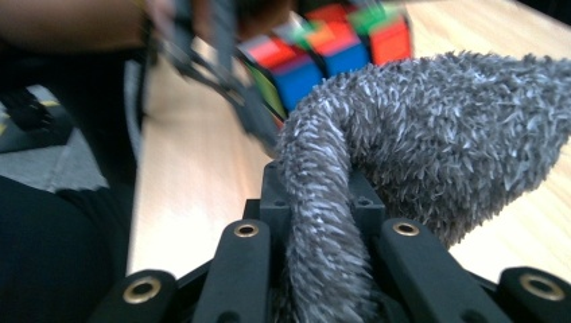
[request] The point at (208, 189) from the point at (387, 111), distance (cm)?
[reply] About 18.6 cm
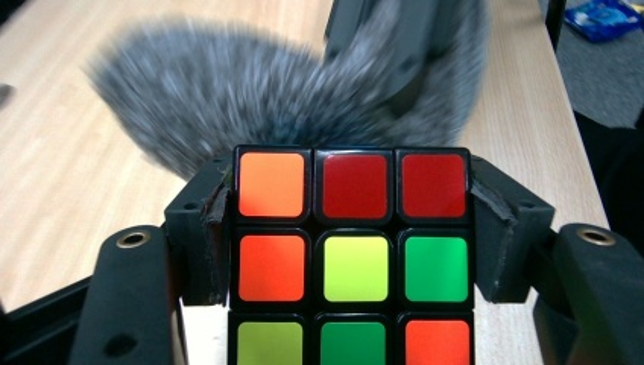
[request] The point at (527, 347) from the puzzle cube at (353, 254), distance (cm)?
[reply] About 13.0 cm
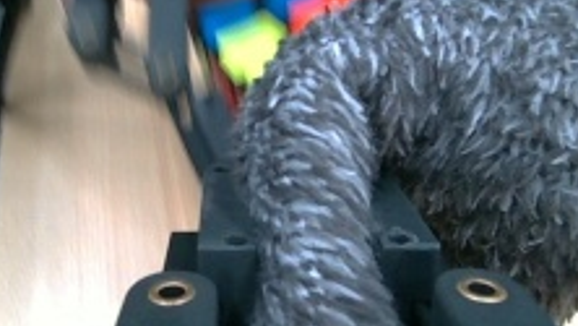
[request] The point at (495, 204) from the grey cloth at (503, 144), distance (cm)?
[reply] About 1.1 cm
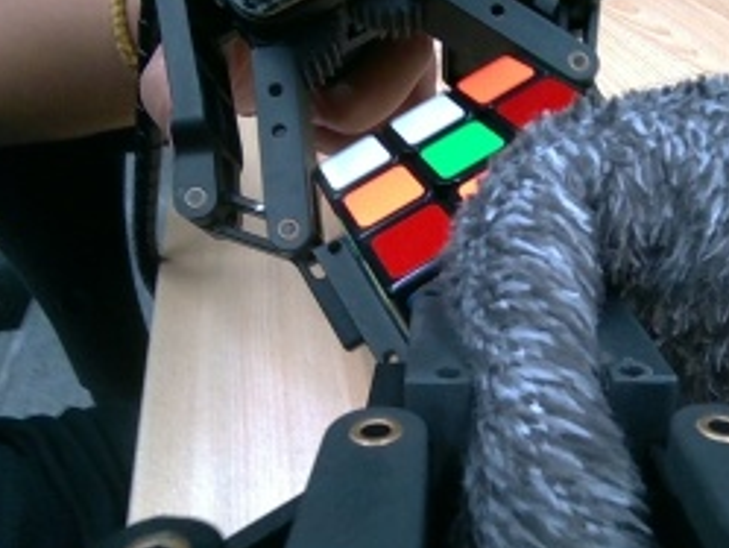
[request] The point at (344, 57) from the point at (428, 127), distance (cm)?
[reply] About 5.1 cm
